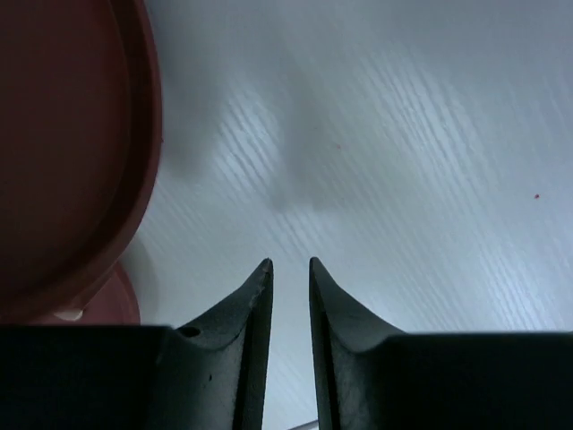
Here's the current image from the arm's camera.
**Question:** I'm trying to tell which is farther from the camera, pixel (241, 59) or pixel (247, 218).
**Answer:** pixel (247, 218)

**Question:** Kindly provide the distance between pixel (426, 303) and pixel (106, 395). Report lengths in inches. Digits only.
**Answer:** 7.6

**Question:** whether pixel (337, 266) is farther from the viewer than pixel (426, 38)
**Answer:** Yep

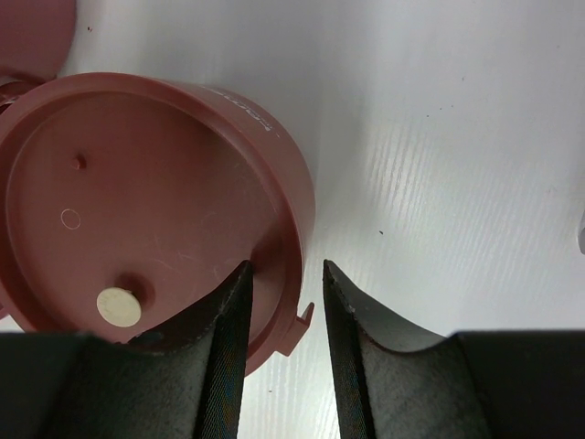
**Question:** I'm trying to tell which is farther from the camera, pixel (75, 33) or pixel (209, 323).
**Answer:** pixel (75, 33)

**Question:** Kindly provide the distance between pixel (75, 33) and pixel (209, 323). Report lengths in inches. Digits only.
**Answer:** 9.0

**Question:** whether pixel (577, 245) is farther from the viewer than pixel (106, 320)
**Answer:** Yep

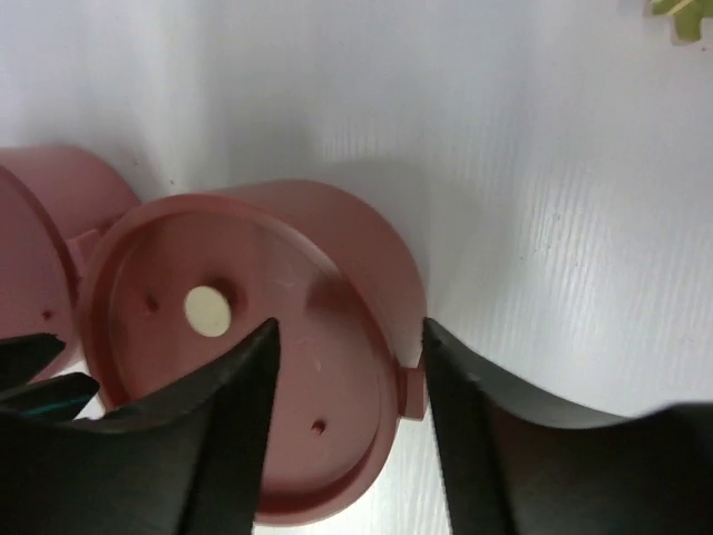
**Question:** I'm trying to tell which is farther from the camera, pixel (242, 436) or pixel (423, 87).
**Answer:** pixel (423, 87)

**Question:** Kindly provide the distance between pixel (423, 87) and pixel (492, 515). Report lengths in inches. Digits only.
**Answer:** 7.5

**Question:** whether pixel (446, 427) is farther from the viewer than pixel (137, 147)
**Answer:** Nope

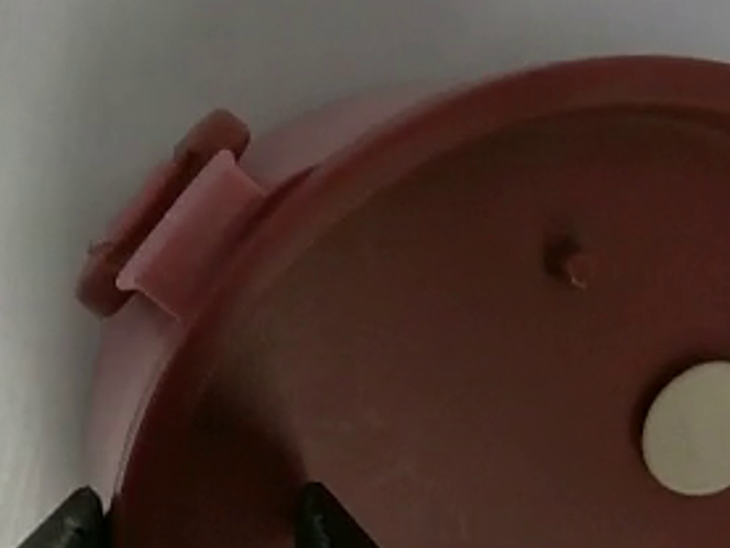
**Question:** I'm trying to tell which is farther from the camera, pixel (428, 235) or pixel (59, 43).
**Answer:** pixel (59, 43)

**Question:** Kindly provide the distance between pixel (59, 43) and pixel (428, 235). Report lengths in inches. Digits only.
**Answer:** 3.2

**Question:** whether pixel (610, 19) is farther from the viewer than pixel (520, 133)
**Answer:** Yep

